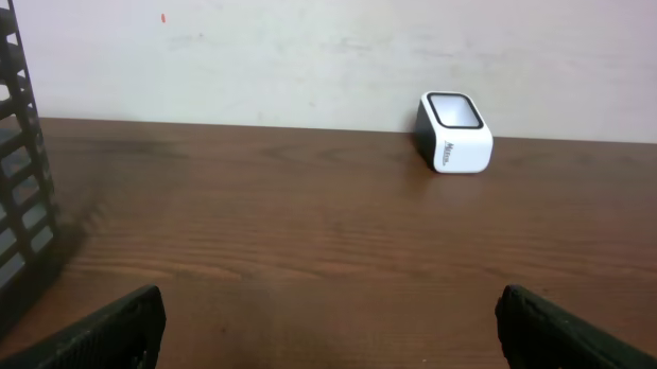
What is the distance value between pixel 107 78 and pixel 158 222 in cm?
32.5

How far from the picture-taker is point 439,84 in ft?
1.928

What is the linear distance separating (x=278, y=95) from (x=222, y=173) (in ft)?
0.612

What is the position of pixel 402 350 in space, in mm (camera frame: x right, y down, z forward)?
(58, 130, 269)

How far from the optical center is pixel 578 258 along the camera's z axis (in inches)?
14.73

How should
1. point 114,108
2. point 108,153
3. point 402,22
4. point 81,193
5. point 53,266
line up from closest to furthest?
point 53,266
point 81,193
point 108,153
point 402,22
point 114,108

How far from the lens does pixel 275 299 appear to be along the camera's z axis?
300mm

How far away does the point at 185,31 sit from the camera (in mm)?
520

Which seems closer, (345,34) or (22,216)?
(22,216)

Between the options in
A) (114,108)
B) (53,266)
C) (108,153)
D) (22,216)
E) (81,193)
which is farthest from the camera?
(114,108)

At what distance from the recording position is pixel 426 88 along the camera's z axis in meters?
0.589

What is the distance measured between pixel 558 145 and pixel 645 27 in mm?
221

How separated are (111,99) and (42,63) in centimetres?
10.5

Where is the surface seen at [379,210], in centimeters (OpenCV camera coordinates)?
(6.2, 3.2, 42.0)

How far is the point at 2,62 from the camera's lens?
8.47 inches

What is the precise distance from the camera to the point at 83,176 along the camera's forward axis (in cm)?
43.6

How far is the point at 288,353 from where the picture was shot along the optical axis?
25.9 centimetres

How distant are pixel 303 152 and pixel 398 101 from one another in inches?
7.76

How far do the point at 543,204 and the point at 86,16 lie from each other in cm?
70.4

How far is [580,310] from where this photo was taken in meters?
0.314

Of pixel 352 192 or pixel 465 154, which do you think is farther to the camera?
pixel 465 154

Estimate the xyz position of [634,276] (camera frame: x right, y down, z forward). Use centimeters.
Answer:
(31.9, 9.6, 35.7)
